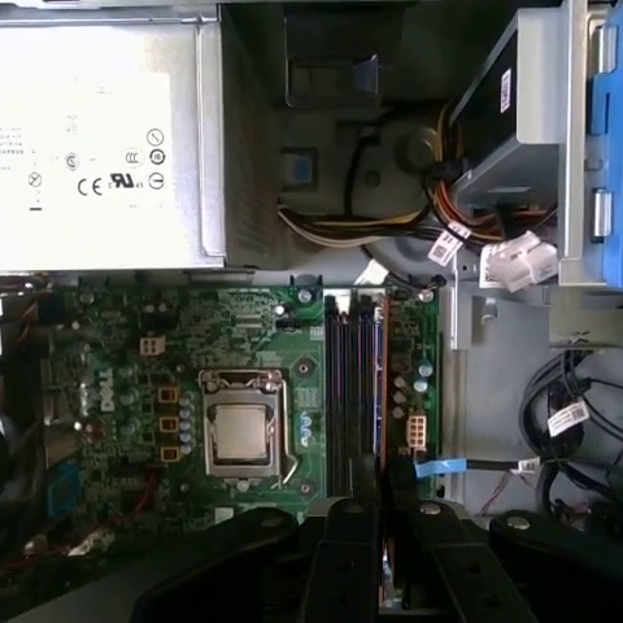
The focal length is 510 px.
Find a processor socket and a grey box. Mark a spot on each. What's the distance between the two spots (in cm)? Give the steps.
Processor socket: pixel (243, 401), depth ≈ 30.9 cm
Grey box: pixel (101, 139), depth ≈ 16.1 cm
Difference across the image ≈ 10.9 cm
Depth difference = 30.9 − 16.1 = 14.8 cm
Total distance = √(difference across the image² + depth difference²) = √(10.9² + 14.8²) = 18.4 cm
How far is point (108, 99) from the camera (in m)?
0.16
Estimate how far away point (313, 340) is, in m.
0.31
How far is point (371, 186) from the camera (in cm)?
31.2
